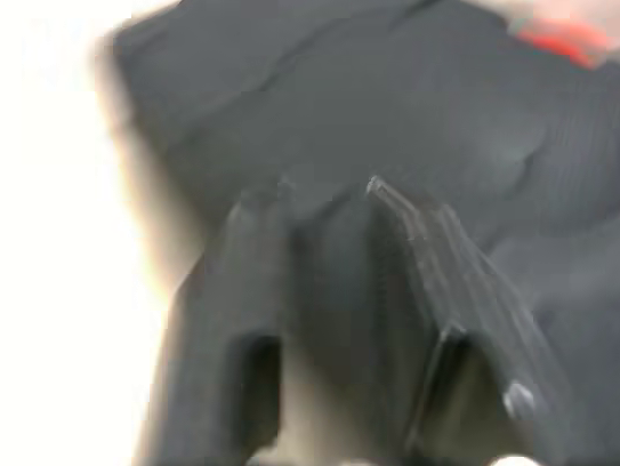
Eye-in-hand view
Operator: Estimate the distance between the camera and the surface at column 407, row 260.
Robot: 2.6 inches
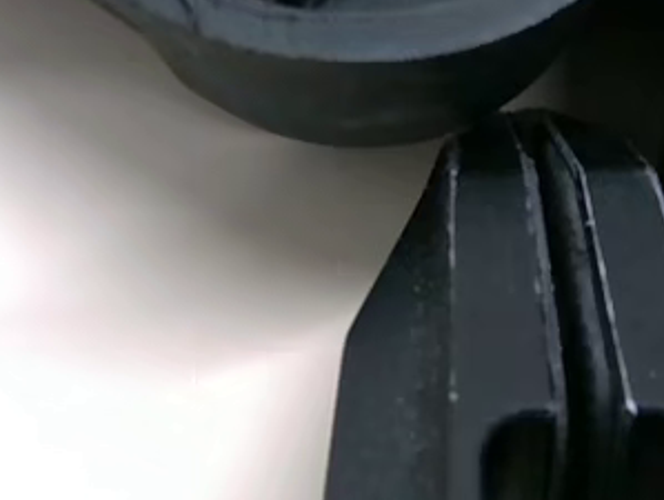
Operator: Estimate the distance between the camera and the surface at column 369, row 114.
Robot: 3.2 inches
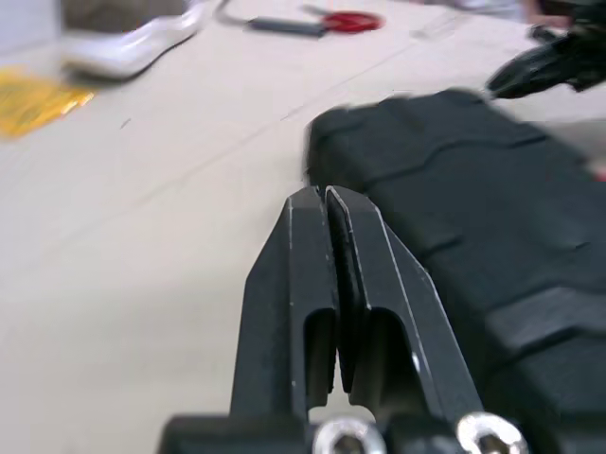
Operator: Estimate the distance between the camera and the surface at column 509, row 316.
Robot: 5.1 inches
